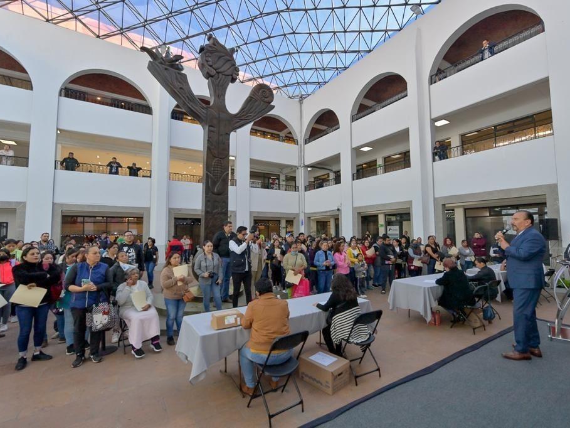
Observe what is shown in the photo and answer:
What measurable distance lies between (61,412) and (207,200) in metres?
4.67

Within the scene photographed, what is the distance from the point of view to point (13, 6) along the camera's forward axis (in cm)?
1446

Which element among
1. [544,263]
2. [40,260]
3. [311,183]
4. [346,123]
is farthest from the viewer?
[311,183]

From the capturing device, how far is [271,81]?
875 inches

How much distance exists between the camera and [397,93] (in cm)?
1752

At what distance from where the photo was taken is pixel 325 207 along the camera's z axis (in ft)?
60.3

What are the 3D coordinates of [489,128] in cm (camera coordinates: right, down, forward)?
(907, -377, 1254)

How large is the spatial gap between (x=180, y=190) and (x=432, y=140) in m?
13.0

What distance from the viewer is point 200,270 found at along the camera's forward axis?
527 centimetres

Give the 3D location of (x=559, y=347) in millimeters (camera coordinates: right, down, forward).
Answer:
(4072, 1975, 4185)

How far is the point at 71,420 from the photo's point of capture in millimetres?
2758

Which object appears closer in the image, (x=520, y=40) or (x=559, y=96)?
(x=559, y=96)

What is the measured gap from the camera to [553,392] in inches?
121

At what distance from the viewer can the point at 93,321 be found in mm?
4018

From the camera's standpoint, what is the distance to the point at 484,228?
13169mm

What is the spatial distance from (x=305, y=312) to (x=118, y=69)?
16525 mm

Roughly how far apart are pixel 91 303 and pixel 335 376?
11.4 ft

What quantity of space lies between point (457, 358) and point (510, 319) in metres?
2.65

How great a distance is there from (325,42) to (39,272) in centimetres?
1944

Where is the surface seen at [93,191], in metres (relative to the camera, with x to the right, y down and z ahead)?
(-9.25, -1.11, 13.74)

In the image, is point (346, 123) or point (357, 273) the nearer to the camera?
point (357, 273)

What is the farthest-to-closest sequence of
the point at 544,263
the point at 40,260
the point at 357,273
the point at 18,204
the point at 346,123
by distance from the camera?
the point at 346,123, the point at 18,204, the point at 544,263, the point at 357,273, the point at 40,260
